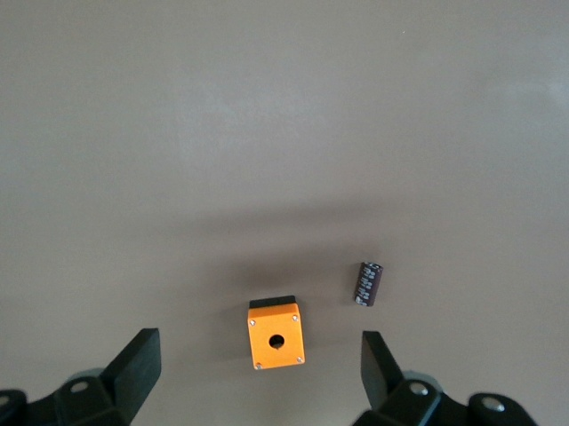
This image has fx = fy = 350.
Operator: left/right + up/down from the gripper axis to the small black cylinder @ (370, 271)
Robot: right 13.9 centimetres, down 6.5 centimetres
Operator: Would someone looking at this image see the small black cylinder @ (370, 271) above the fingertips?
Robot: yes
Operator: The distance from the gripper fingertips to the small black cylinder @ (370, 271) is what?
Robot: approx 37.5 centimetres
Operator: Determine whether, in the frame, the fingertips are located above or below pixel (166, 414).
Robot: above
